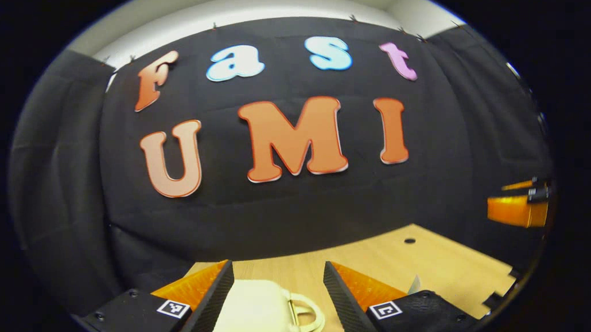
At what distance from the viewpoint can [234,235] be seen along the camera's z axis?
679 millimetres

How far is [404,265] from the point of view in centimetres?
53.4

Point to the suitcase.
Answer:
(257, 324)

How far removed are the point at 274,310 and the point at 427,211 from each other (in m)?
0.941

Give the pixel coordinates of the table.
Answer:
[447, 261]

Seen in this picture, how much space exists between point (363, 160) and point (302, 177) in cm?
26.9

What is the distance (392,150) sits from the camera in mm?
728

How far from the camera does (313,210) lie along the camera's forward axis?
0.714 meters

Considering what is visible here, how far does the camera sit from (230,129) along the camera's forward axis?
2.116ft

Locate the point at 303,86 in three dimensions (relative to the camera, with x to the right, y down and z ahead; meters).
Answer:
(0.036, -0.361, 0.669)

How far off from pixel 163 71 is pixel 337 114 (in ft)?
2.759

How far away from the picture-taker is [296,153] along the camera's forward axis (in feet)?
2.219

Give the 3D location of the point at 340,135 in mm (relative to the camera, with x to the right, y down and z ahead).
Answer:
(178, -141, 702)

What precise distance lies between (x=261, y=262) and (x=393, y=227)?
67.1 cm

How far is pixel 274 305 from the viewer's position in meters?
0.287

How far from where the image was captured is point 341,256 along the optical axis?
714 mm
